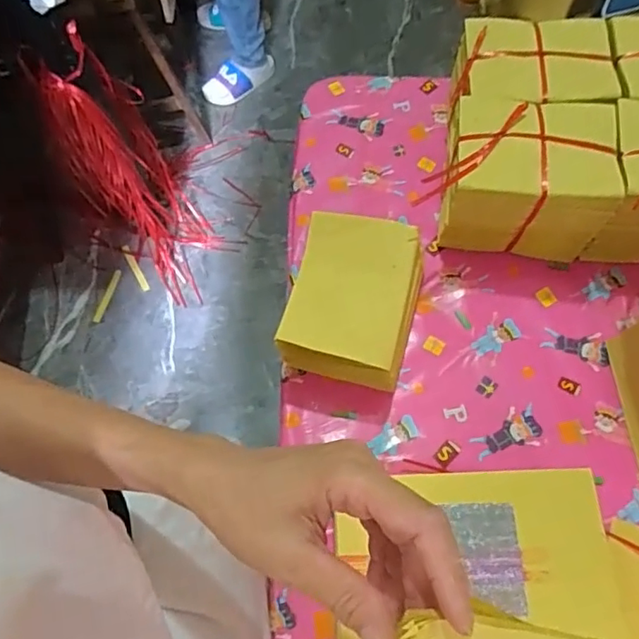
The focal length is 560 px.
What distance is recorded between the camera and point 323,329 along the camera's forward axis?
538 millimetres

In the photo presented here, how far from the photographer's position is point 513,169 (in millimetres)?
554

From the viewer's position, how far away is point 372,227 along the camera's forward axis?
0.580 metres

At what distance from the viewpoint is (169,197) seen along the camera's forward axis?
5.031 ft

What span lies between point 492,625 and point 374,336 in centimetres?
32.5

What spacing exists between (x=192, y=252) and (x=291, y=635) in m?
1.161

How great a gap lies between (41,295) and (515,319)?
4.187 feet

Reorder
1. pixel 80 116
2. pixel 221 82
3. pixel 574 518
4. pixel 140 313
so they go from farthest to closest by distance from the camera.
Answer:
1. pixel 221 82
2. pixel 140 313
3. pixel 80 116
4. pixel 574 518

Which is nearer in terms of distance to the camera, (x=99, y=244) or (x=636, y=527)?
(x=636, y=527)

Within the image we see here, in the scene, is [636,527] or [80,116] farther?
[80,116]

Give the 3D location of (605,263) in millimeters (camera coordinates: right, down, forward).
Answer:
(336, -66, 656)

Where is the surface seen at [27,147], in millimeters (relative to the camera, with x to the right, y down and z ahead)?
(-797, -469, 1575)

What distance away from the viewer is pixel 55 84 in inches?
42.08

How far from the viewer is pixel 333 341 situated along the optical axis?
53.4 centimetres

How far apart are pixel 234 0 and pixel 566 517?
1.466 metres

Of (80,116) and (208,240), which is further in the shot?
(208,240)

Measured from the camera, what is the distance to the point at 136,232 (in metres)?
1.511

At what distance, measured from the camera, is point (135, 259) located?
1.516 metres

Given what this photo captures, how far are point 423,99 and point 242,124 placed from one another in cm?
105.2

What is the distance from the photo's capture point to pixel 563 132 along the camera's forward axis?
1.884 feet

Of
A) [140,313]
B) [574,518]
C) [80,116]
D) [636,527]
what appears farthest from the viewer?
[140,313]

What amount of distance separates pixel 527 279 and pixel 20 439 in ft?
1.794

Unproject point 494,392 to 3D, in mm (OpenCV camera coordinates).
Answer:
(190, 79, 603)
